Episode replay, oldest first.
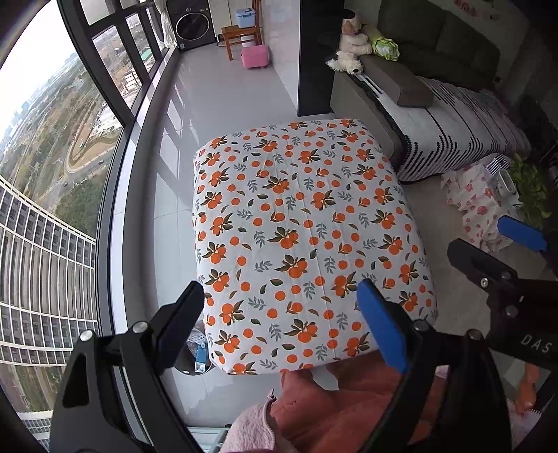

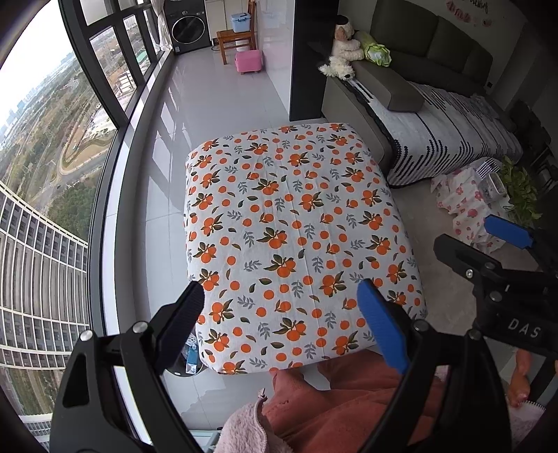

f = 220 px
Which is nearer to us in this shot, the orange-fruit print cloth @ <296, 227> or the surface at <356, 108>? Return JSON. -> {"answer": "orange-fruit print cloth @ <296, 227>"}
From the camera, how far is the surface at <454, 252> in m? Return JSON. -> {"answer_m": 0.093}
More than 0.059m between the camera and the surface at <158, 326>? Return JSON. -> {"answer": true}
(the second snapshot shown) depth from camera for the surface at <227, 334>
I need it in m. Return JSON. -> {"answer_m": 0.392}
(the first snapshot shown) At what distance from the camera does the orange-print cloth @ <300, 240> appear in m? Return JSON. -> {"answer_m": 0.453}
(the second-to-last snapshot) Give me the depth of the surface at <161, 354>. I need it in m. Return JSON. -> {"answer_m": 0.069}
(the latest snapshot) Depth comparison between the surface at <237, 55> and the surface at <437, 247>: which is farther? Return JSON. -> {"answer": "surface at <237, 55>"}
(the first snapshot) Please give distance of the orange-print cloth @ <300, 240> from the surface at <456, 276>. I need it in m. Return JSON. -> {"answer_m": 1.178}
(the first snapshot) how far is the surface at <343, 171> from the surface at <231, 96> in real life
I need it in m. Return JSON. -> {"answer_m": 1.625}
